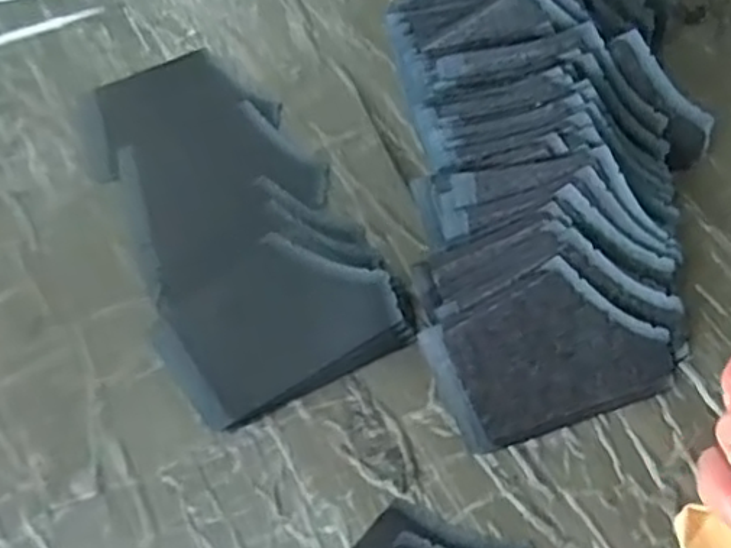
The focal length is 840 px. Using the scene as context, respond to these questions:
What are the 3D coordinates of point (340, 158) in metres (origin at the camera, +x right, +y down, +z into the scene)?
(-0.009, -0.064, 0.473)

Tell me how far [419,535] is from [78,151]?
0.29m

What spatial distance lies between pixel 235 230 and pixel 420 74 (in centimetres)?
12.7

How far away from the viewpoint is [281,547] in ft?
1.29

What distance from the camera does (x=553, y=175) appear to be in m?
0.38

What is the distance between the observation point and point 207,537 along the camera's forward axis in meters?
0.41

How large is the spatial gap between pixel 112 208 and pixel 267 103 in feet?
0.33

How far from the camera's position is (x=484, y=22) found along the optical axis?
40.9 centimetres

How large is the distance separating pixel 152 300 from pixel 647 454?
0.842 feet

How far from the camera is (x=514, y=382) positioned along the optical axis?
37.8 cm

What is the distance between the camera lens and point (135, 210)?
487mm

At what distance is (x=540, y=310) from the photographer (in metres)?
0.38

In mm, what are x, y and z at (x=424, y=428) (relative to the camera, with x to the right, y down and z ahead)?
(31, 73, 401)

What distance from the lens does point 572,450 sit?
378 millimetres

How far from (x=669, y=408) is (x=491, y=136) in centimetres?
15.4

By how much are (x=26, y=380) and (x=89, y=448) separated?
0.05 m

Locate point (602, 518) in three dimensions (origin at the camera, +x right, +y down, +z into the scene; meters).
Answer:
(0.106, 0.109, 0.362)

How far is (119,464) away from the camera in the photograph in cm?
43.1
